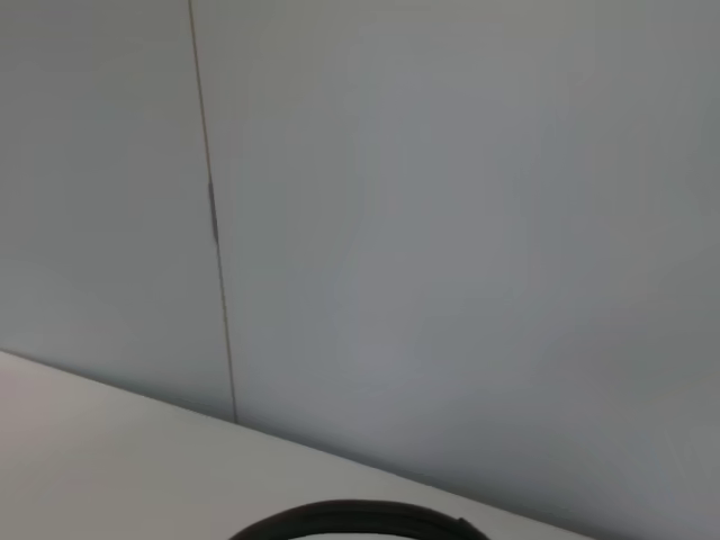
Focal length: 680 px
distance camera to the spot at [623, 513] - 0.42 m
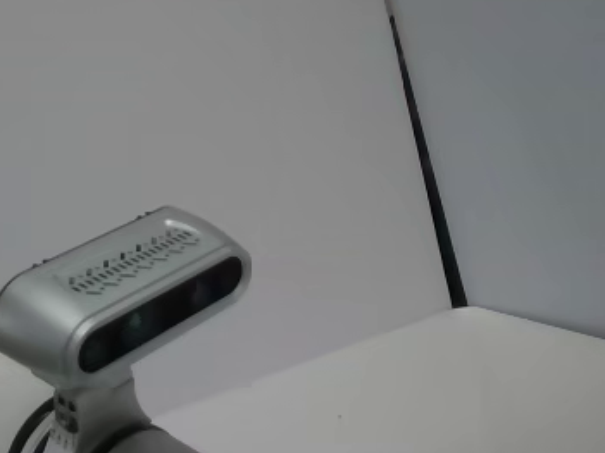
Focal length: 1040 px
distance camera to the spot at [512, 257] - 0.90 m
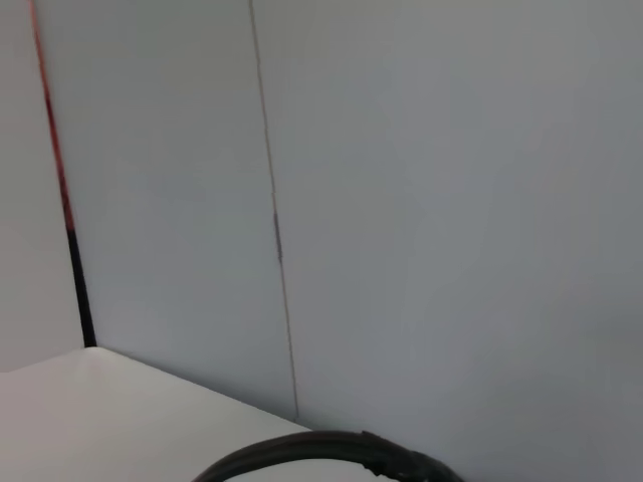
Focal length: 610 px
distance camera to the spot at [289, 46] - 0.51 m
